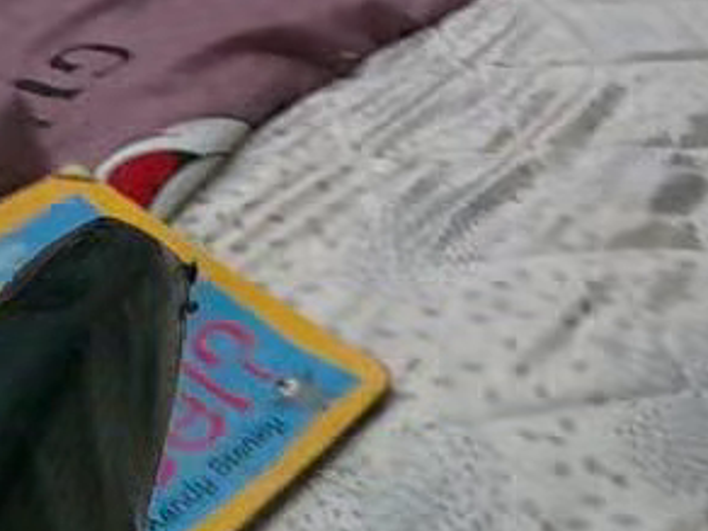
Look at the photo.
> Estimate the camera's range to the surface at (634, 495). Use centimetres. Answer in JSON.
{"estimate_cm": 36.5}
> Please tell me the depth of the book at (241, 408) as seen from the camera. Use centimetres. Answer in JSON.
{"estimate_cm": 38.1}
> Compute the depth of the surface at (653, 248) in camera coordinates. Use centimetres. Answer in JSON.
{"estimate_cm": 48.9}
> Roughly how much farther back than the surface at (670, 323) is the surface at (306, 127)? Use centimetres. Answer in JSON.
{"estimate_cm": 11.6}
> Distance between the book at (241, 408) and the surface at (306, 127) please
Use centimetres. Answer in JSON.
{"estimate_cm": 22.3}
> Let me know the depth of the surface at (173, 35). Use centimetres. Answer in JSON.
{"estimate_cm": 58.2}
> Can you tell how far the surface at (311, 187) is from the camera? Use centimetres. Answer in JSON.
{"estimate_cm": 51.6}
